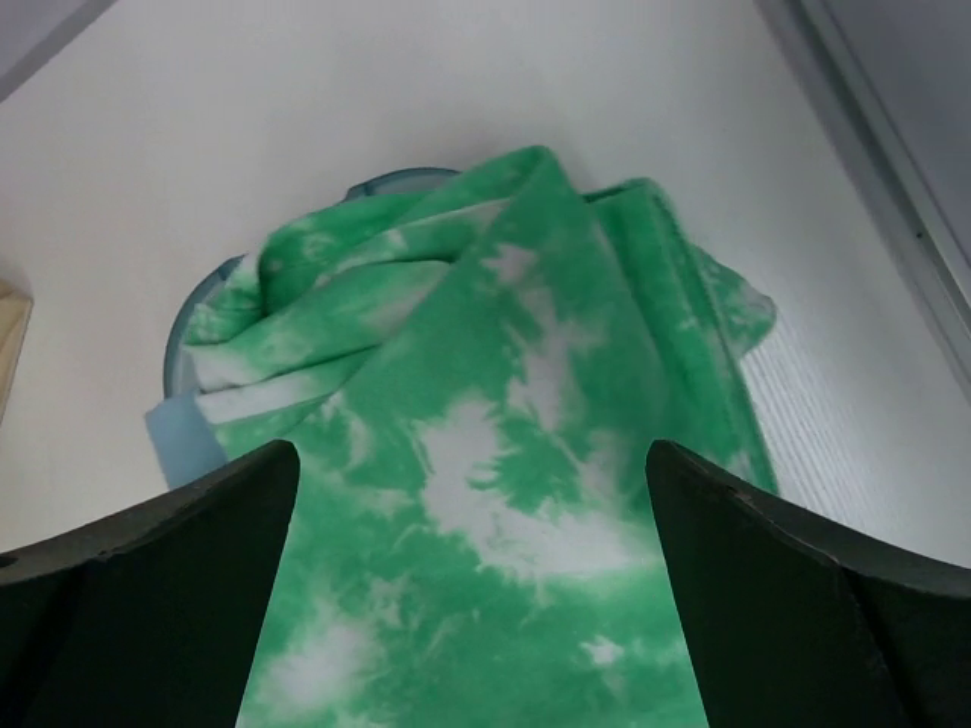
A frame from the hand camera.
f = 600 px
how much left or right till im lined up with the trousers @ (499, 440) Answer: About 1.0 centimetres to the right, I think.
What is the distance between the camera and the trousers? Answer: It's roughly 23.3 centimetres from the lens.
